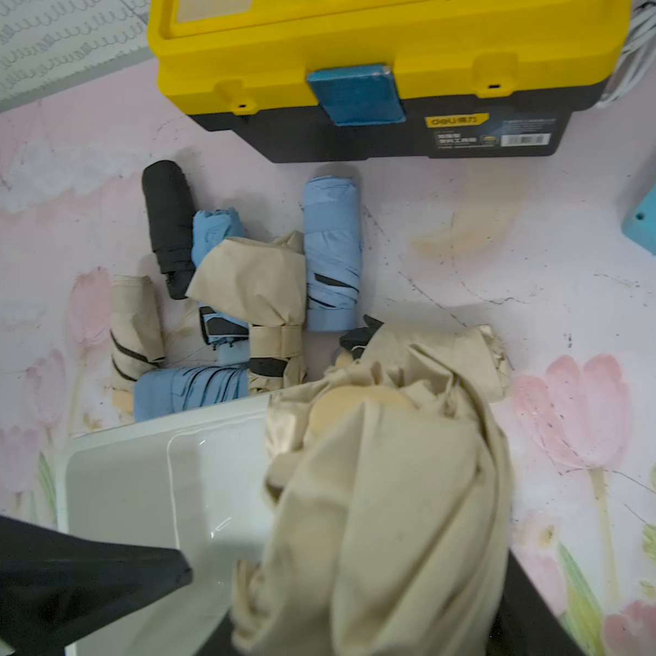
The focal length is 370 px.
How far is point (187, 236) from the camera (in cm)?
44.3
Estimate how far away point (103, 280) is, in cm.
52.4
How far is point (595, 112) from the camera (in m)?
0.364
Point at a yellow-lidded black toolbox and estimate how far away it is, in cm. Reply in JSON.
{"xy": [331, 80], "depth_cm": 27.1}
